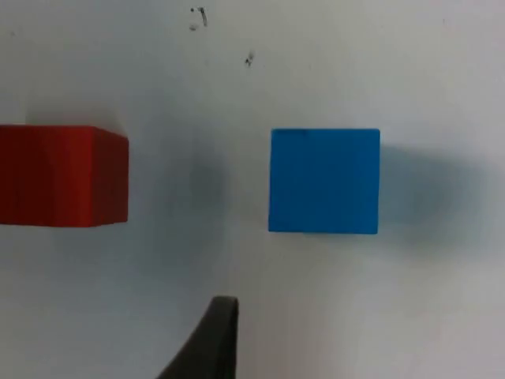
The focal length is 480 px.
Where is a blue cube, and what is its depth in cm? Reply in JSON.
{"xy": [323, 179], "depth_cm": 22.0}
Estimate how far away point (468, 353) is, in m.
0.264
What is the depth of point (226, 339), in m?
0.094
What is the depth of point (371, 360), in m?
0.269
